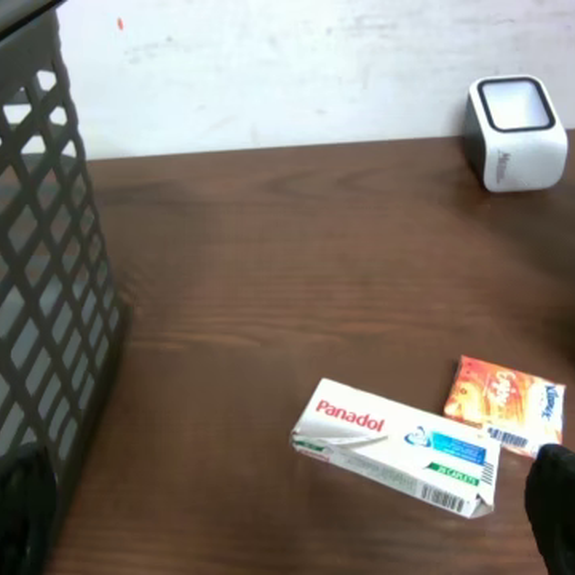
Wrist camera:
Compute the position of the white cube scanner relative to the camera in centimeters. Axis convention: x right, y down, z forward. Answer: (23.3, -15.9, 53.5)
